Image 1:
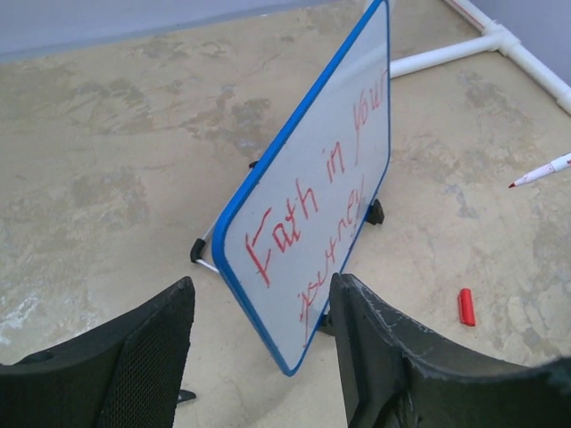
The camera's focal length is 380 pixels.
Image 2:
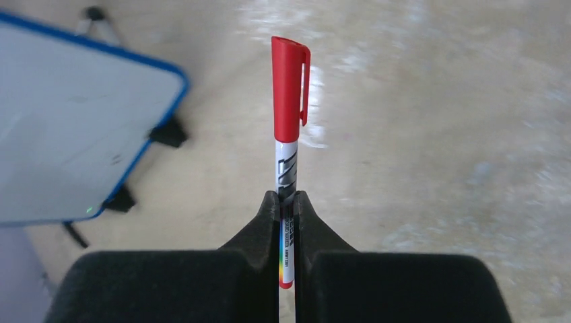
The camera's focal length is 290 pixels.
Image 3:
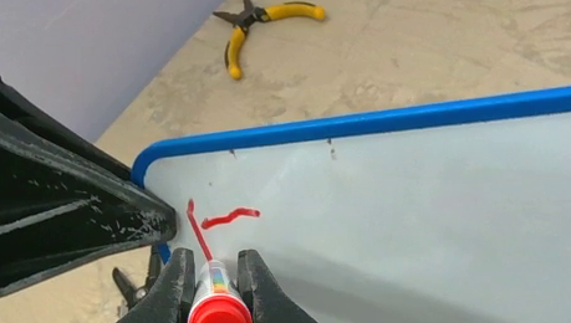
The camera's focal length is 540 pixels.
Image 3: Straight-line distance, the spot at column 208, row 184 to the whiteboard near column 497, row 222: 4 in.
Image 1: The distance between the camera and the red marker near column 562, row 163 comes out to 11 in.
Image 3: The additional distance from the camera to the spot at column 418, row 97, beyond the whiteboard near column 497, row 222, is 12 in.
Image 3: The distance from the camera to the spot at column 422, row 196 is 6 in.
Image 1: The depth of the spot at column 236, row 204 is 8 in.
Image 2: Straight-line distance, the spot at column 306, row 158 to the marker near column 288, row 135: 4 in.
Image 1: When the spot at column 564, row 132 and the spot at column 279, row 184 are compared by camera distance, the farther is the spot at column 564, row 132.
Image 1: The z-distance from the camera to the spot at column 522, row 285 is 18 in.
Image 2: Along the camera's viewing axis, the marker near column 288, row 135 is 5 in out.
